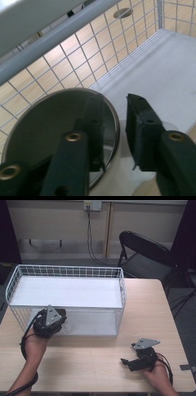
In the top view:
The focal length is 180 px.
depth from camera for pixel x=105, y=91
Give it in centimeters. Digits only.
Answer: 27.3
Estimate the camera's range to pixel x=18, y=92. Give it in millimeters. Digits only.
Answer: 222
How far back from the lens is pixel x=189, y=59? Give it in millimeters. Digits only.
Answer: 263
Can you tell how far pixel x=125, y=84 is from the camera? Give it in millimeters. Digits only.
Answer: 270
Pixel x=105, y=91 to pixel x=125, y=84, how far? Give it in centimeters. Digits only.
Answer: 3.2
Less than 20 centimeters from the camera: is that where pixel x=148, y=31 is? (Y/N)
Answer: N
